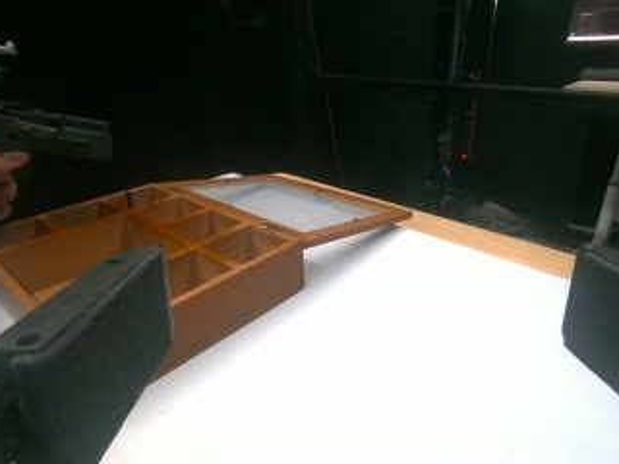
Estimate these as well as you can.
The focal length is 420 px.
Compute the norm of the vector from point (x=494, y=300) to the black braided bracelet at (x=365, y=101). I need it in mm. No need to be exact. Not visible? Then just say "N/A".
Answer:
N/A
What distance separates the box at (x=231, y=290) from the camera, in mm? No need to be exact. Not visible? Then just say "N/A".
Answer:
326 mm
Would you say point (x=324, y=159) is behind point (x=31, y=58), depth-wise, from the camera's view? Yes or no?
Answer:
Yes
